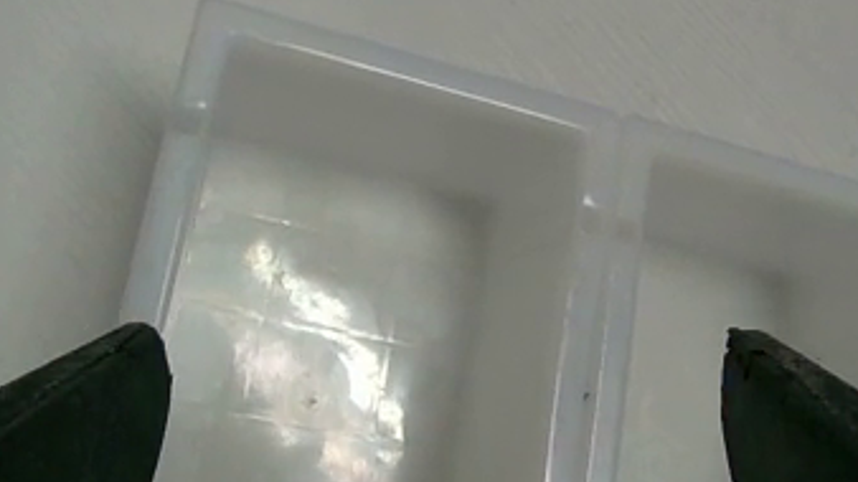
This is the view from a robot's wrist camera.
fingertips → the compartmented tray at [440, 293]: 19 centimeters.
